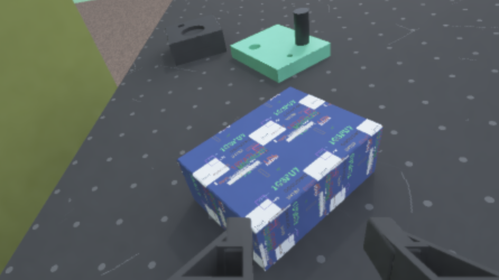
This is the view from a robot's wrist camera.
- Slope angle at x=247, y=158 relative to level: 0°
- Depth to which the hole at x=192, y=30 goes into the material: 5 mm
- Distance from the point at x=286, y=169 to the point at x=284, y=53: 222 mm
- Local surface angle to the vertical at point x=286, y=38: 90°
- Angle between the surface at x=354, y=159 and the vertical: 0°
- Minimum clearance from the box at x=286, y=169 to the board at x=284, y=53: 86 mm
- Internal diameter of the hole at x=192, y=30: 34 mm
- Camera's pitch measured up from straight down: 50°
